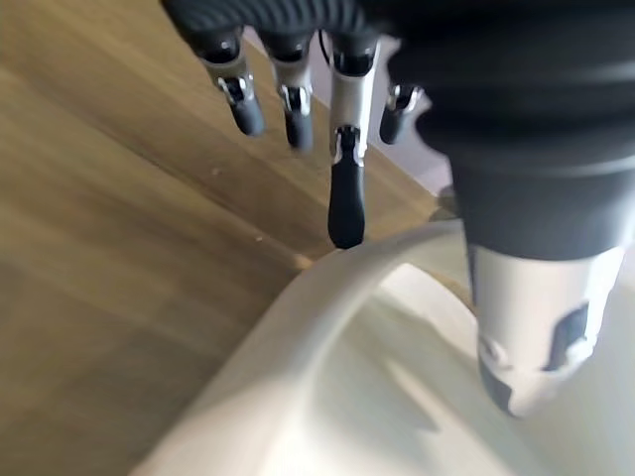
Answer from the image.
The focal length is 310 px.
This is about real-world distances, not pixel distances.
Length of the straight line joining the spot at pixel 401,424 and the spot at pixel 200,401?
About 9.2 centimetres, straight-line.
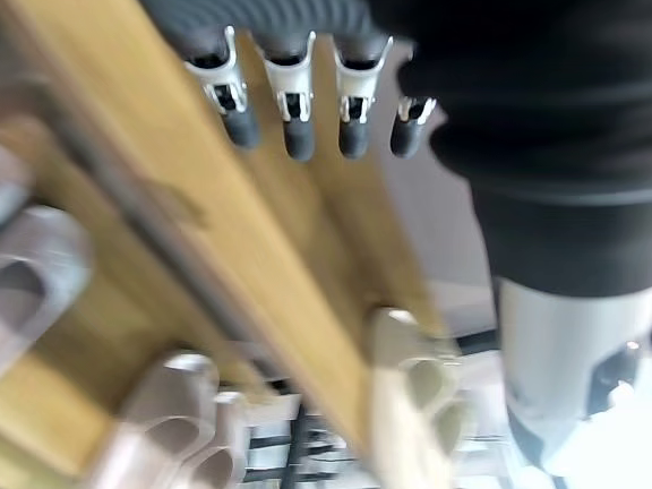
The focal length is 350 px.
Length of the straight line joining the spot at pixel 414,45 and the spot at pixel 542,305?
About 7.0 centimetres, straight-line.
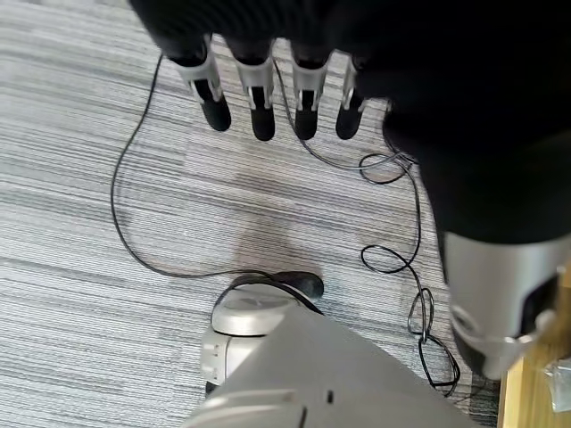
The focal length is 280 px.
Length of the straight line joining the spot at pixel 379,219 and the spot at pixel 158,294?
About 49.9 centimetres, straight-line.
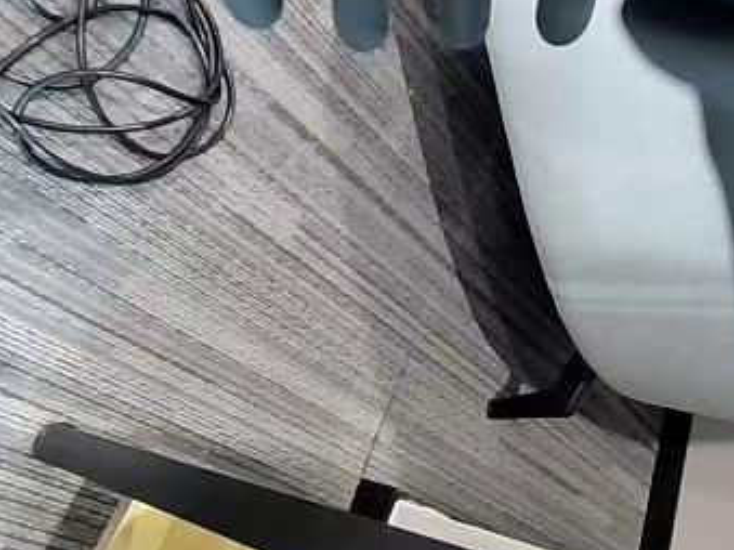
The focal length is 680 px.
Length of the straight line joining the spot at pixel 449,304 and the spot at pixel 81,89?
About 44.0 centimetres, straight-line.
